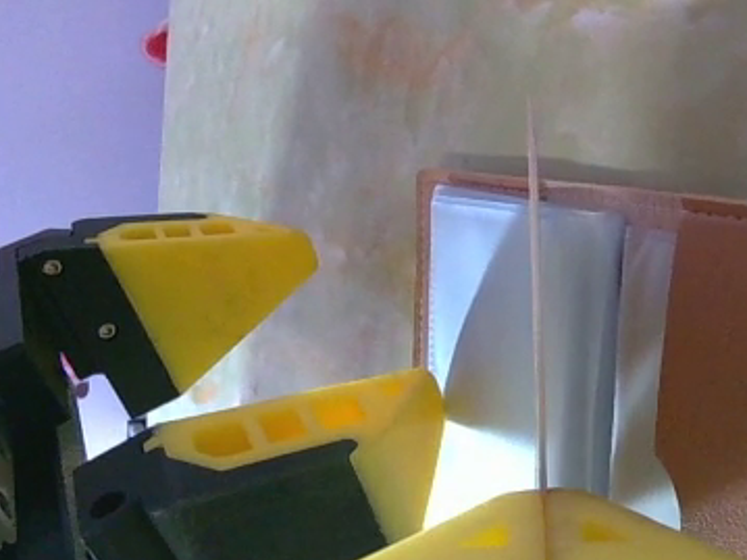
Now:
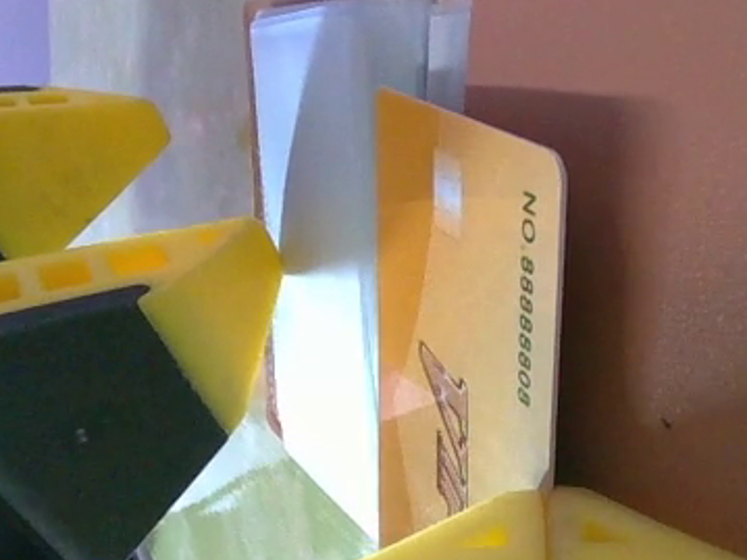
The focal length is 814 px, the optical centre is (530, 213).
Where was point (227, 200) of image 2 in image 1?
[371, 329]
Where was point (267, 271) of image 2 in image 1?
[434, 417]
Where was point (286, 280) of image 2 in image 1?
[448, 425]
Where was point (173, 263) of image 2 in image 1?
[369, 416]
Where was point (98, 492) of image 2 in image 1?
out of view
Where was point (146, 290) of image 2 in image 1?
[355, 445]
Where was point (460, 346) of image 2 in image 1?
hidden
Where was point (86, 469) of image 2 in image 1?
out of view
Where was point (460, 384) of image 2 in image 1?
out of view
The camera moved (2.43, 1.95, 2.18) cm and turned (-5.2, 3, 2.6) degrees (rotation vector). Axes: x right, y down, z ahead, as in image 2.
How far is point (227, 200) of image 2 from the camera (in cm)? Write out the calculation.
Match in image 1: (371, 329)
Lens distortion: small
Without the rotation = (371, 329) rotated by (5.2, -3, -2.6) degrees = (332, 263)
Shift in x = 332 - 227 = 105 px
Pixels from centre = 332 - 530 = -198 px
Depth = (focal length · move right - pixels from centre · move ahead) / shift = (814 · 2.43 - (-198) · 2.18) / 105 = (1978.02 - (-431.64)) / 105 = 2409.66 / 105 = 22.9 cm
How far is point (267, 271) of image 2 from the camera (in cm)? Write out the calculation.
Match in image 1: (434, 417)
Lens distortion: small
Without the rotation = (434, 417) rotated by (5.2, -3, -2.6) degrees = (400, 346)
Shift in x = 400 - 267 = 133 px
Pixels from centre = 400 - 530 = -130 px
Depth = (focal length · move right - pixels from centre · move ahead) / shift = (814 · 2.43 - (-130) · 2.18) / 133 = (1978.02 - (-283.4)) / 133 = 2261.42 / 133 = 17.0 cm
